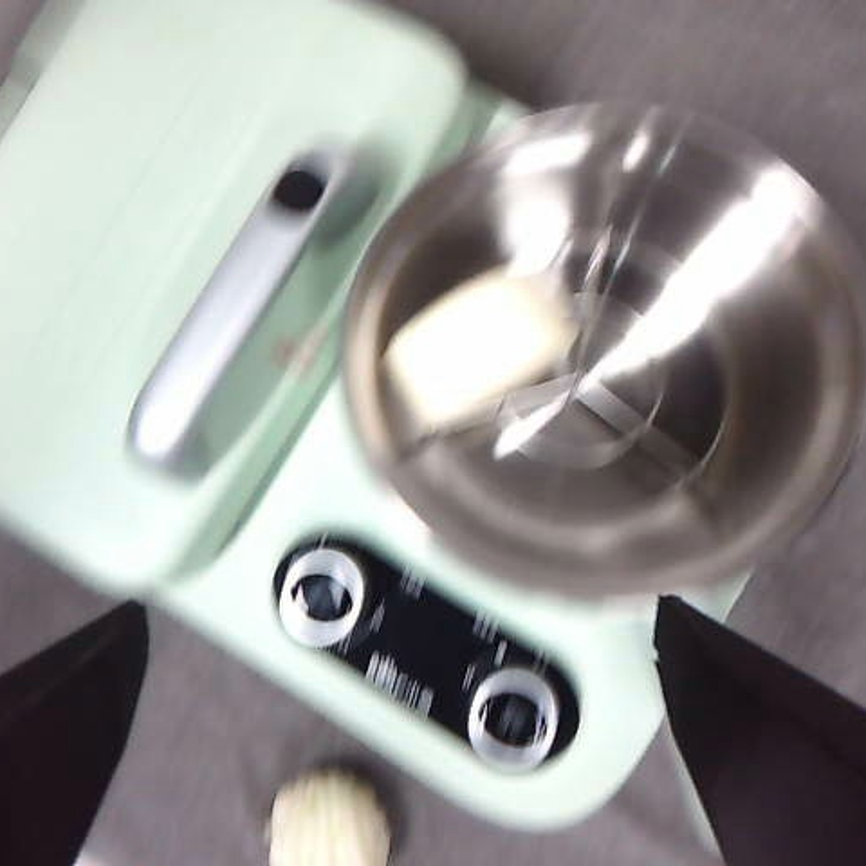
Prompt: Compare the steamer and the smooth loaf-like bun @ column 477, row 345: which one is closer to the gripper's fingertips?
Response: the smooth loaf-like bun

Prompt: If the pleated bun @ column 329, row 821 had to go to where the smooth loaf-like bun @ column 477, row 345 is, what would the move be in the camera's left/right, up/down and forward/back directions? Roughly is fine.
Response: right 5cm, up 20cm, back 10cm

